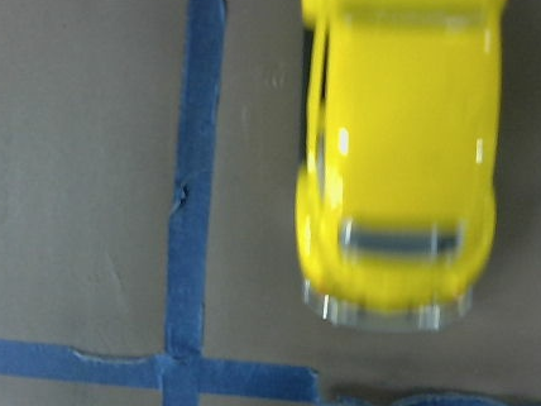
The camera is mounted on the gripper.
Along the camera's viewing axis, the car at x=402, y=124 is 4.8 inches out.
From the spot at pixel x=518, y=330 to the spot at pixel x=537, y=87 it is 2.6 inches.
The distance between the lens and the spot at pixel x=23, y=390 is 6.7 inches.
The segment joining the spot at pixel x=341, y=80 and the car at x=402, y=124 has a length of 0.6 inches.
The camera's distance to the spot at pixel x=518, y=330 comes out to 6.1 inches.
